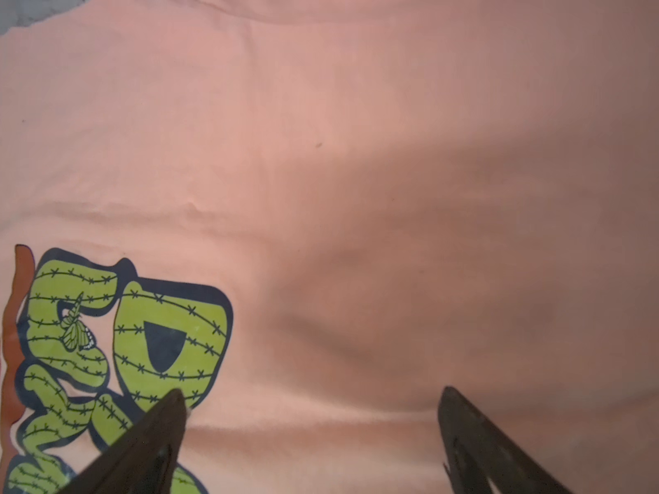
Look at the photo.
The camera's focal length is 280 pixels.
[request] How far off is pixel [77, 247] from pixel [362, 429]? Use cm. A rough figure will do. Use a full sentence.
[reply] The distance from pixel [362, 429] to pixel [77, 247] is 19 cm.
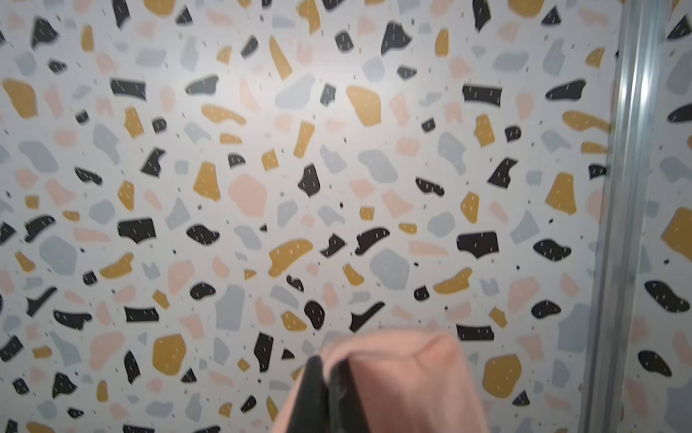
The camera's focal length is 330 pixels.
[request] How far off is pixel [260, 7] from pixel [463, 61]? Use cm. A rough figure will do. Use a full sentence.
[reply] The distance from pixel [463, 61] to pixel [260, 7] is 29 cm.
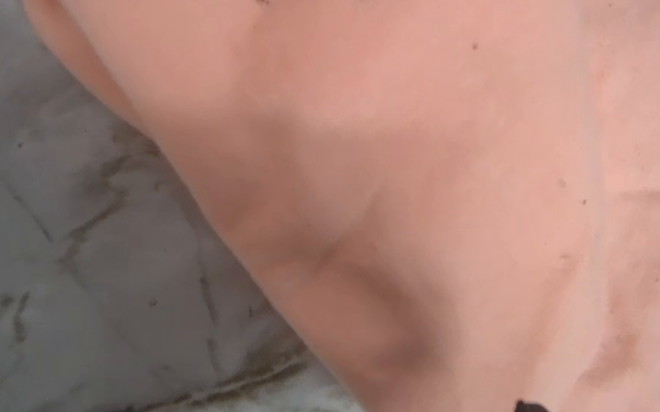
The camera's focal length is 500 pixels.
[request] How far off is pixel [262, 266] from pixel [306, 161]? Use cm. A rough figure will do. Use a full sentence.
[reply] The distance from pixel [306, 161] to pixel [262, 266] is 3 cm.
